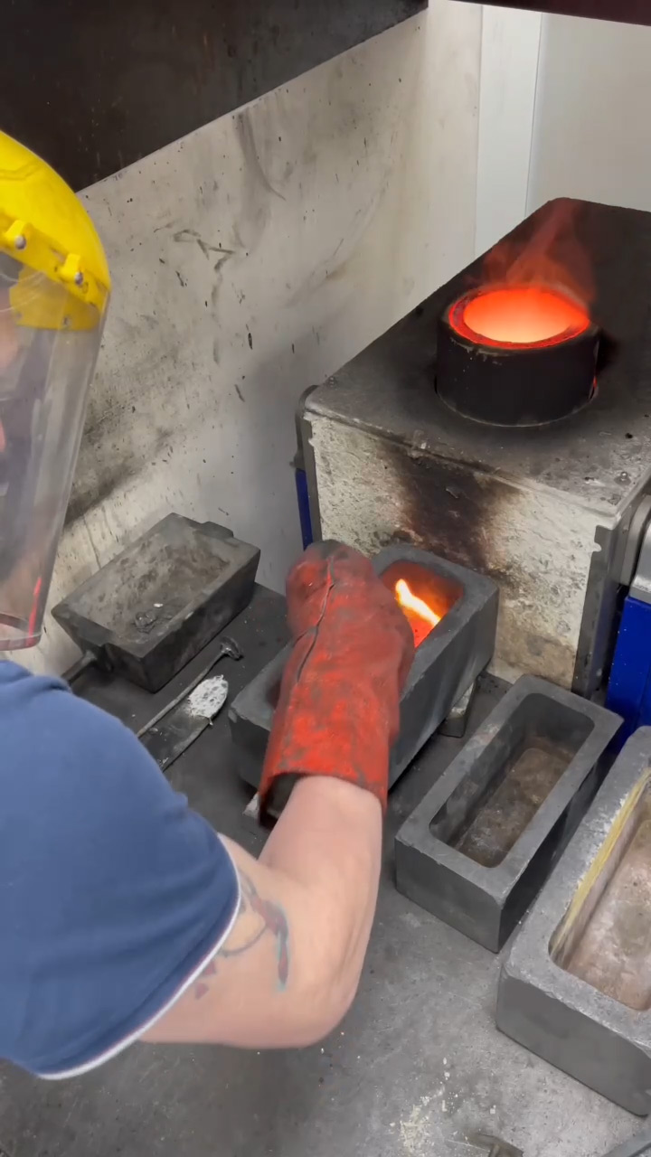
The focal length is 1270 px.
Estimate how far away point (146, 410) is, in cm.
165.7
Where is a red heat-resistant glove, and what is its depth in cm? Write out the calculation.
Position in the image: (338, 674)
Edges: (329, 774), (347, 548)
Apparent size = √((347 - 329)² + (774 - 548)²) = 227 px
Real size ≈ 22.0 cm
Depth = focal length × real size / apparent size = 1270 × 22.0 / 227 = 123.1 cm
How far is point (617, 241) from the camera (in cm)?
173.3
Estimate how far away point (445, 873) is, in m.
1.249
